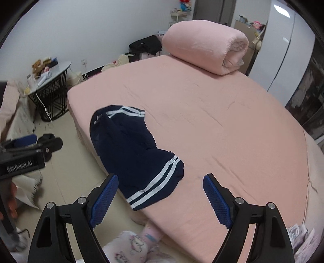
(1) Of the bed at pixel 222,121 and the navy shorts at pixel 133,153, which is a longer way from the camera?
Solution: The bed.
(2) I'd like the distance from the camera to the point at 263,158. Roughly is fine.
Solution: Approximately 34 centimeters.
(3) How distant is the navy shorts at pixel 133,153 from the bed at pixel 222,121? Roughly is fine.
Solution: Approximately 33 centimeters.
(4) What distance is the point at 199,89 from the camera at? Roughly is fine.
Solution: Approximately 54 centimeters.
